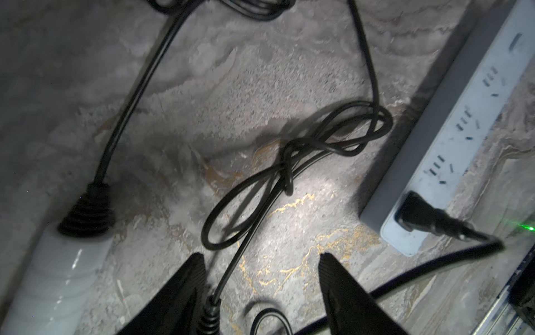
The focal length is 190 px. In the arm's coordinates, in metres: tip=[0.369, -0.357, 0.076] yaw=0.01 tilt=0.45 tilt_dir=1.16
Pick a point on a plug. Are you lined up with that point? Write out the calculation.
Plug: at (416, 215)
Going straight down, the gripper lands at: (250, 220)
Offset right in the image ≈ 0.121 m
Offset up in the image ≈ 0.008 m
Image right, in the arm's axes = (cos(yaw), sin(yaw)) = (cos(0.01), sin(0.01)) = (1.000, 0.010)
Image up, in the arm's axes = (-sin(yaw), cos(yaw)) = (-0.010, 1.000)
Move = offset right · image right + offset up · image up = 0.121 · (1.000, 0.010) + 0.008 · (-0.010, 1.000) = (0.121, 0.009) m
Goal = tip + move = (0.369, -0.357) + (0.121, 0.009) = (0.490, -0.348) m
Distance to move = √(0.121² + 0.009²) = 0.121 m
Lined up (within 0.02 m)? 0.121 ≥ 0.02, so no
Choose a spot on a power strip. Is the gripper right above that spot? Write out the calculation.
Power strip: at (448, 134)
Going straight down, the gripper lands at: (250, 220)
Offset right in the image ≈ 0.160 m
Offset up in the image ≈ 0.064 m
Image right, in the arm's axes = (cos(yaw), sin(yaw)) = (cos(0.01), sin(0.01)) = (1.000, 0.010)
Image up, in the arm's axes = (-sin(yaw), cos(yaw)) = (-0.010, 1.000)
Move = offset right · image right + offset up · image up = 0.160 · (1.000, 0.010) + 0.064 · (-0.010, 1.000) = (0.159, 0.066) m
Goal = tip + move = (0.369, -0.357) + (0.159, 0.066) = (0.528, -0.291) m
Distance to move = √(0.159² + 0.066²) = 0.172 m
Lined up (within 0.02 m)? 0.172 ≥ 0.02, so no
